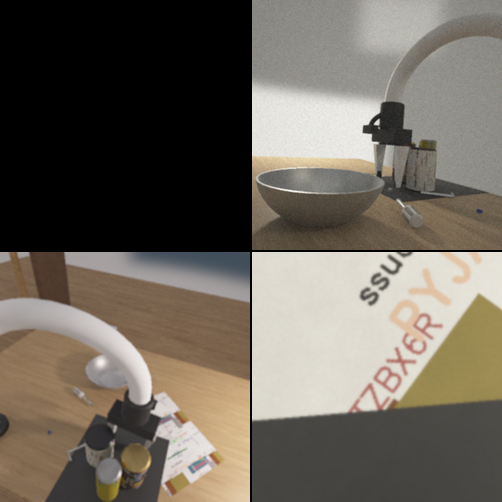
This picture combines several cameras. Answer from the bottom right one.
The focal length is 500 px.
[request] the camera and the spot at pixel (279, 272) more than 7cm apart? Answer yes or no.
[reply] yes
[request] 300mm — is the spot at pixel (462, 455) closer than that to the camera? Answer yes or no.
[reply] yes
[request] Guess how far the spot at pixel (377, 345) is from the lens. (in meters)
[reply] ~0.136m
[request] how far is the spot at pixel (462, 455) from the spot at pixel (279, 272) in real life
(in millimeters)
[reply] ~71mm
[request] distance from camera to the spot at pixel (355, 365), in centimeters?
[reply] ~13.5cm
